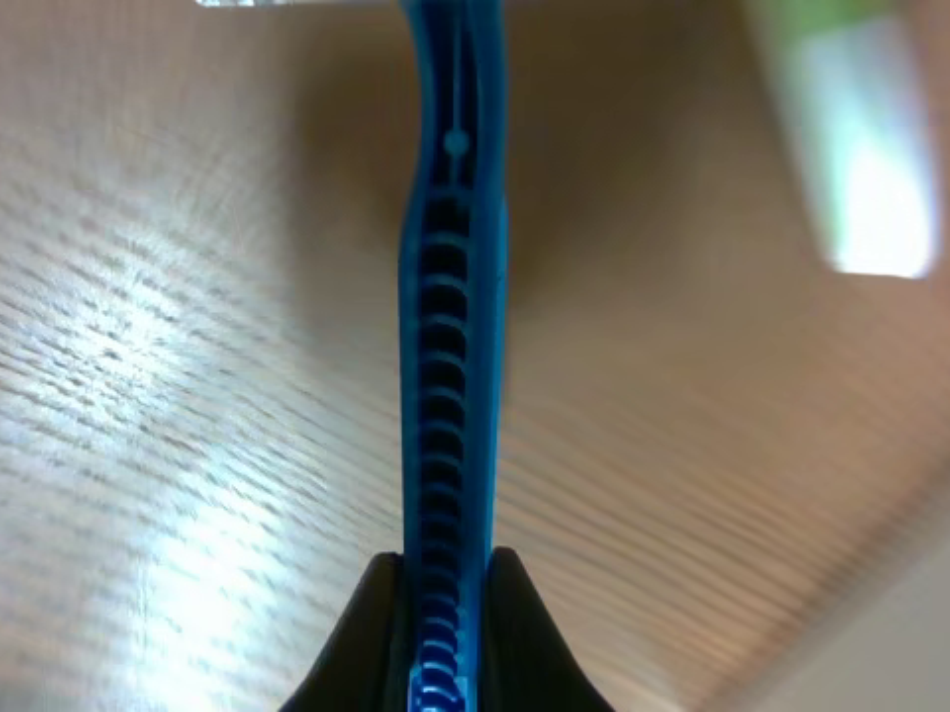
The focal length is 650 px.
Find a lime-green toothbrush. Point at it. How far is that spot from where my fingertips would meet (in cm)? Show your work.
Where the fingertips would meet: at (420, 585), depth ≈ 9.5 cm
Lime-green toothbrush: at (832, 40), depth ≈ 11.4 cm
Forward = object depth − fingertip depth = 11.4 − 9.5 = 1.9 cm
Right of the fingertips ≈ 7.4 cm
Down from the fingertips ≈ -9.1 cm
Total distance = √(forward² + right² + down²) = √(1.9² + 7.4² + (-9.1)²) = 11.9 cm
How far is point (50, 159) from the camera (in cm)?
10.6
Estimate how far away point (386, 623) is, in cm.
7.3
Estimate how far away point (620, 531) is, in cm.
15.1
